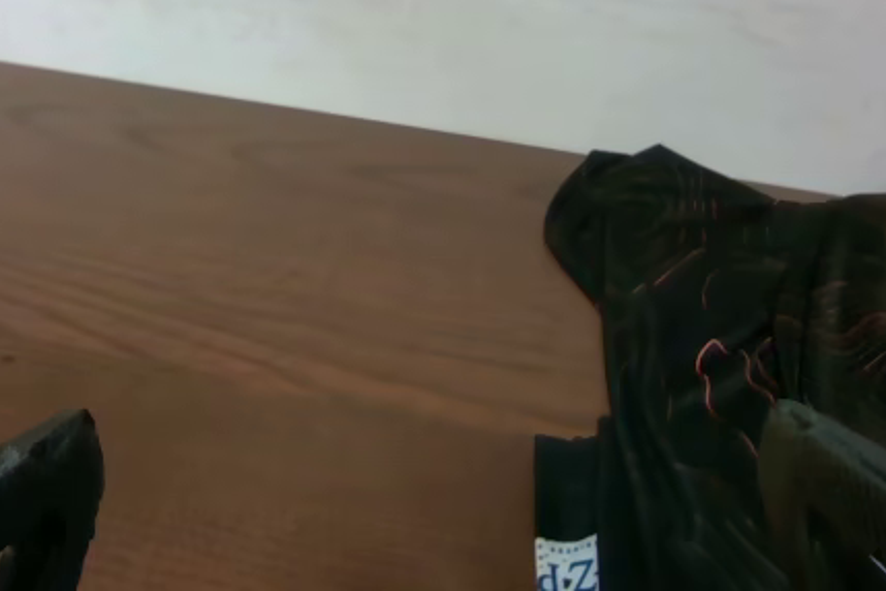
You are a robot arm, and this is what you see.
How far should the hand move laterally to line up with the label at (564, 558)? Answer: Right by 56 millimetres
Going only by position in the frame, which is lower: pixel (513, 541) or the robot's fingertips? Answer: Pixel (513, 541)
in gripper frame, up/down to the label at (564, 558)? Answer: Down by 166 millimetres
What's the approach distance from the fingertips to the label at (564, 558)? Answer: 115 millimetres
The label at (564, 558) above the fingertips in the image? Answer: No
